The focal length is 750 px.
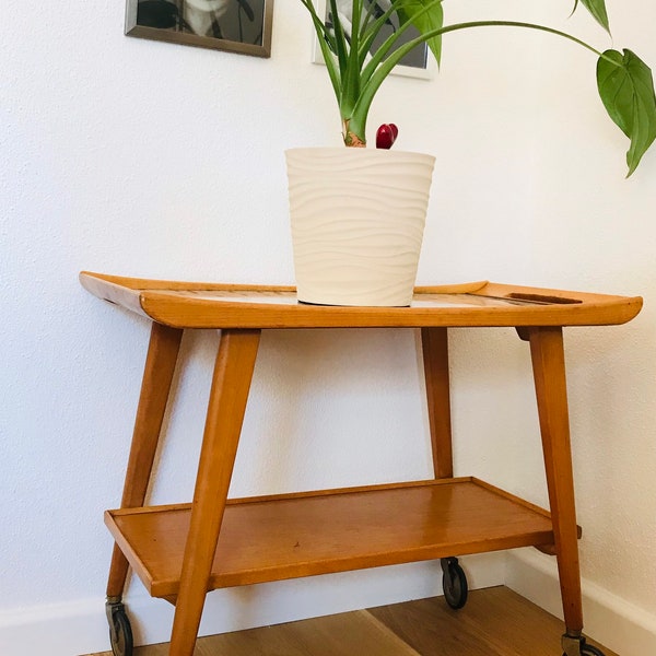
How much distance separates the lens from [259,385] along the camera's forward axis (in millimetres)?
1122

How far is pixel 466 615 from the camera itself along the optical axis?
121cm

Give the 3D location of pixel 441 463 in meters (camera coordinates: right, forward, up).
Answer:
(0.18, 1.20, -0.22)

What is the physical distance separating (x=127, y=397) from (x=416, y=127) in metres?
0.62

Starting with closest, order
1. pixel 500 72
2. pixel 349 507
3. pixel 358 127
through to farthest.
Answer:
pixel 358 127
pixel 349 507
pixel 500 72

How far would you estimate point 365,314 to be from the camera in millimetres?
775

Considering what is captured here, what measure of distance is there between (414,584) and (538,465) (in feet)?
0.98

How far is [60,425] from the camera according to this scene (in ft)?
3.32

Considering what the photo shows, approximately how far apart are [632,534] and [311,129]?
2.52 ft

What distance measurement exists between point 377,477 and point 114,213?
0.58 metres

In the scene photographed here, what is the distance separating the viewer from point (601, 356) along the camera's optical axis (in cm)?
116

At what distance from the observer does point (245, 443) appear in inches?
44.1

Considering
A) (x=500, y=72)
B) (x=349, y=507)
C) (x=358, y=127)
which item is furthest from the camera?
(x=500, y=72)

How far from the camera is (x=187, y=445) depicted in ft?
3.57

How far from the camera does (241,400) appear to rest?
0.76 m

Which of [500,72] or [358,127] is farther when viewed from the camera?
[500,72]

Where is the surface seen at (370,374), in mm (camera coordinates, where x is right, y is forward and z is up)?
(68, 1203, -75)

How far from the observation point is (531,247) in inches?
51.7

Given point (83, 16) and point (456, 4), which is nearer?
point (83, 16)

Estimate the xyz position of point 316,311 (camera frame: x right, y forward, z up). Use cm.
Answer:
(-1, 76, 2)

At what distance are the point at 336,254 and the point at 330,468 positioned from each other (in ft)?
1.50

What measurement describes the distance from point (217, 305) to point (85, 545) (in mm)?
524

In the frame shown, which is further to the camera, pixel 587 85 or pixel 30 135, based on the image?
pixel 587 85
